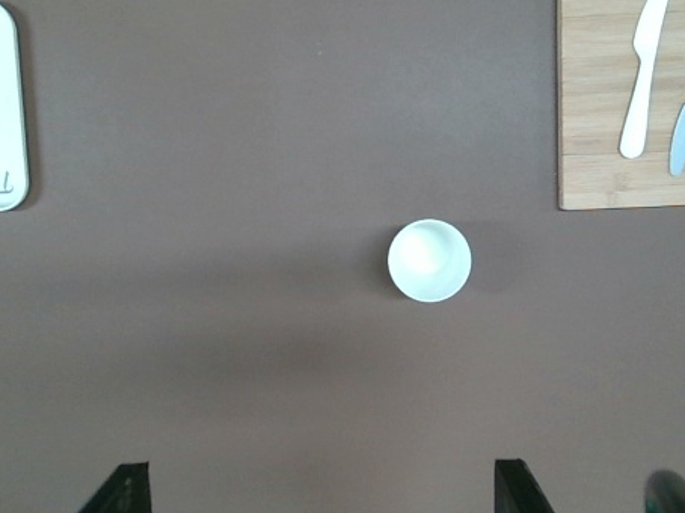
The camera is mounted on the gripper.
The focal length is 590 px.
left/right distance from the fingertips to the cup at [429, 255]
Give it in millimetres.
right 85 millimetres
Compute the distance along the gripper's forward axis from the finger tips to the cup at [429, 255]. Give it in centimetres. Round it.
44 centimetres
